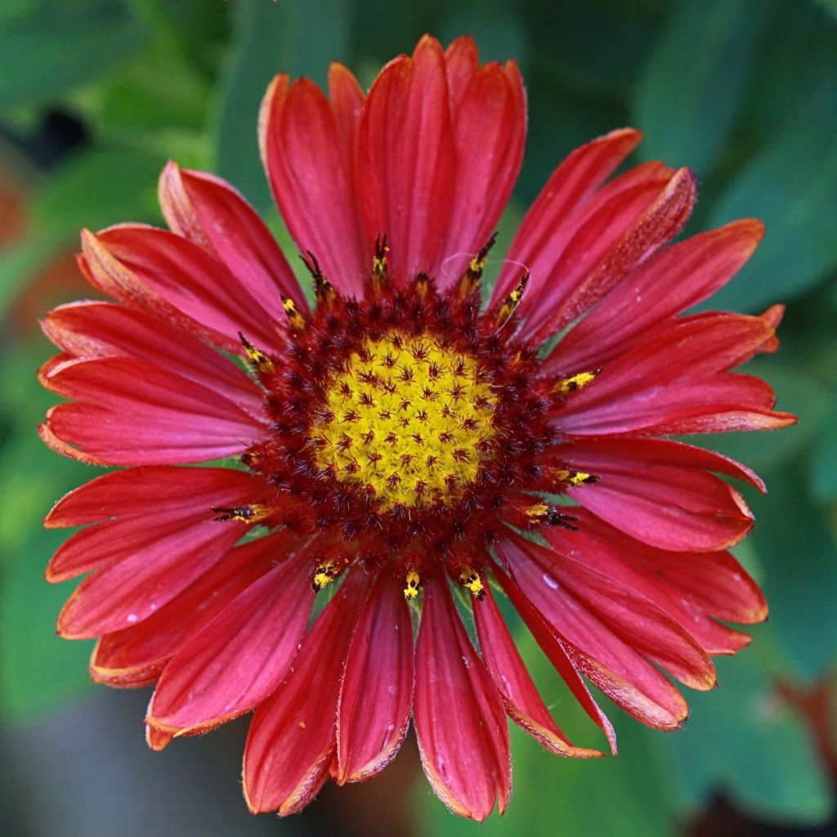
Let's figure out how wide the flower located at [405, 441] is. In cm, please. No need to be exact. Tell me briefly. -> The true width of the flower located at [405, 441] is 7cm.
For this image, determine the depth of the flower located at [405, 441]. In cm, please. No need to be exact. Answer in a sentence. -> The camera sees the flower located at [405, 441] at a depth of 15cm.
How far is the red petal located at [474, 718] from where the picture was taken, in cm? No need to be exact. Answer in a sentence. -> The range from the camera to the red petal located at [474, 718] is 14cm.
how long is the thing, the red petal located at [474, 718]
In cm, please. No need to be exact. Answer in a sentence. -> Measured along its longest side, the red petal located at [474, 718] is about 2cm.
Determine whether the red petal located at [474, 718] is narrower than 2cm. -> Yep.
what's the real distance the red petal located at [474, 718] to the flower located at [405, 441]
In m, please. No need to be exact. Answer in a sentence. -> The vector from the red petal located at [474, 718] to the flower located at [405, 441] has a length of 0.03m.
